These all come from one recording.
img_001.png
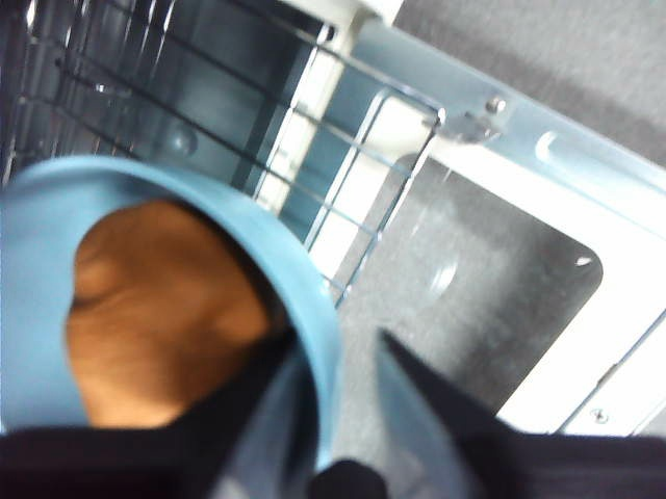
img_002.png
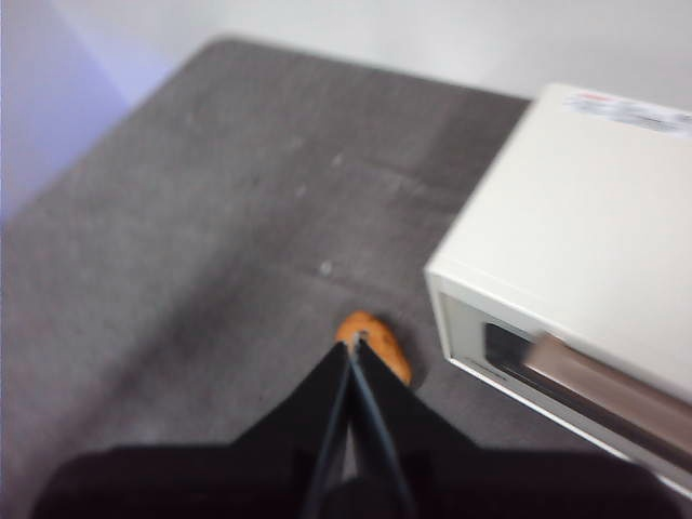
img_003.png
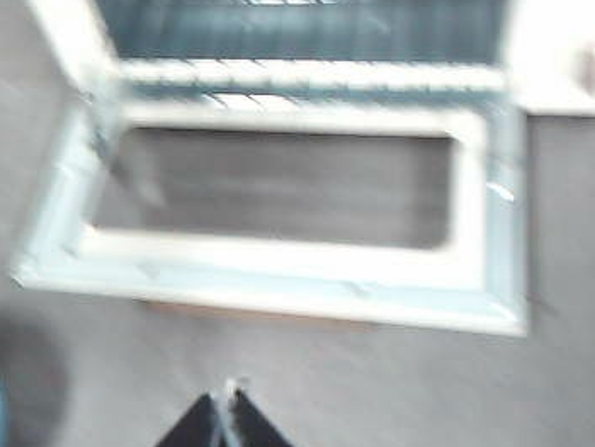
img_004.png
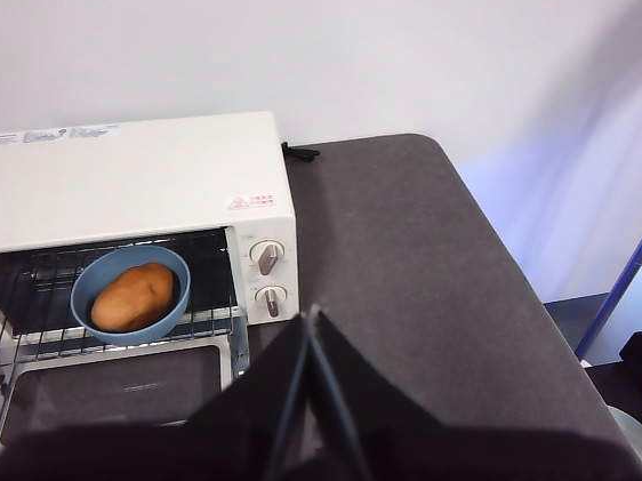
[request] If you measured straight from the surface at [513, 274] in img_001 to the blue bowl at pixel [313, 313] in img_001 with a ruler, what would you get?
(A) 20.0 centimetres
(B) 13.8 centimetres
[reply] B
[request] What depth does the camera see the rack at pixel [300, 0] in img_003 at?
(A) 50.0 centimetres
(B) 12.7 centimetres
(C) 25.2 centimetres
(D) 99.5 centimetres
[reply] A
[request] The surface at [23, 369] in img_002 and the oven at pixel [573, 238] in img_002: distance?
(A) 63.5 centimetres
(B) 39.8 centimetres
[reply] A
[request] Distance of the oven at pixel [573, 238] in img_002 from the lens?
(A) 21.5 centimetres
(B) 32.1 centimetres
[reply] B
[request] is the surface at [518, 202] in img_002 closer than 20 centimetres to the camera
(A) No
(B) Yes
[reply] A
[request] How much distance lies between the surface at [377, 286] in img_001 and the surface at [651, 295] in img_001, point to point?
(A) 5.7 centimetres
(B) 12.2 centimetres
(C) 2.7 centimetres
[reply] B
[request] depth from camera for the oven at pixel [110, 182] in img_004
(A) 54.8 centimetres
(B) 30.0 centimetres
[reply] A
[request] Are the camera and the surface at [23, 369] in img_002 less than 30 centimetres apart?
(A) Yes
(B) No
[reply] B
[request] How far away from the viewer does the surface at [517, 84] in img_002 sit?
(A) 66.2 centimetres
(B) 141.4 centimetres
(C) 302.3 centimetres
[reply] A
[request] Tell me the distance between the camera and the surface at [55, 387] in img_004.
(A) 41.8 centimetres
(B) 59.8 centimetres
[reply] B
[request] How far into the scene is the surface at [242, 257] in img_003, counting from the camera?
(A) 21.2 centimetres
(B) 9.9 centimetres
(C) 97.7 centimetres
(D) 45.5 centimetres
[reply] D
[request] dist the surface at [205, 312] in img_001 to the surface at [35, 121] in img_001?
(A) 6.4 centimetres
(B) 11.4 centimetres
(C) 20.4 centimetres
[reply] C
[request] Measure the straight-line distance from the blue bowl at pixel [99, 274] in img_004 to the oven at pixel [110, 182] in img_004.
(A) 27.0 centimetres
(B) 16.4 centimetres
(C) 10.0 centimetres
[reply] C
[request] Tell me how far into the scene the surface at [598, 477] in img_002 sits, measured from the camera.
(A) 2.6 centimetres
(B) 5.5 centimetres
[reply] B
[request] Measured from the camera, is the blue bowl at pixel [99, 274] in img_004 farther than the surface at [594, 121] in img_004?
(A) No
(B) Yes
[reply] A
